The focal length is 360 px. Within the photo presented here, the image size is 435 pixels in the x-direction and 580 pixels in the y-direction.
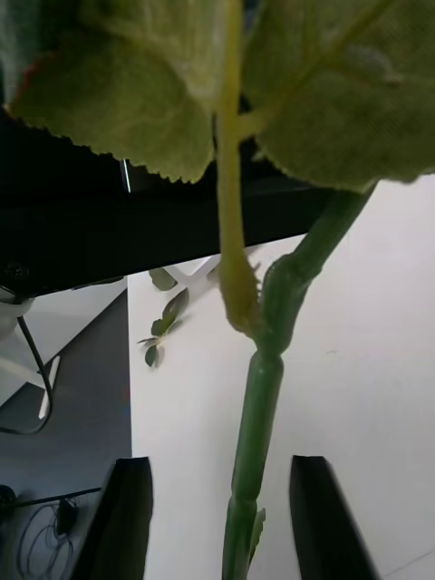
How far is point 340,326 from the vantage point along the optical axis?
0.399 metres

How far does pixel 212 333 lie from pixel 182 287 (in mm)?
172

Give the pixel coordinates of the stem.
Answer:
[259,400]

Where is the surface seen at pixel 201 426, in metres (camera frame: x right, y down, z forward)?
(-0.015, 0.176, 0.463)

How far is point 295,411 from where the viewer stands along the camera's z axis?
37.9 centimetres

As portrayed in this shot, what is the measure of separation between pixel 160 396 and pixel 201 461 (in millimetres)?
151

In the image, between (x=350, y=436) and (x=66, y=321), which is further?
(x=66, y=321)

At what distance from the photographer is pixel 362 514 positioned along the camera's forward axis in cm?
28.6

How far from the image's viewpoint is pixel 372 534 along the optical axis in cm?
27.5

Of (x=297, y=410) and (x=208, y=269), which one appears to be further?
(x=208, y=269)

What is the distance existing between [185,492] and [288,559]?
154 mm

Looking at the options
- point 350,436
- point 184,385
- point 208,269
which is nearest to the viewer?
point 350,436

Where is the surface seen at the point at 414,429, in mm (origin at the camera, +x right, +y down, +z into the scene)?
(168, 115, 294)

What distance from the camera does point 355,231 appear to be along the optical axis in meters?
0.461

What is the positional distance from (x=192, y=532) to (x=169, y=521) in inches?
1.62

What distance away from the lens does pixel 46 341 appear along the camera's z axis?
258.3 cm

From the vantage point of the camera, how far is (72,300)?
2541 millimetres

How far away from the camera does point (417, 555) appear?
9.85 inches
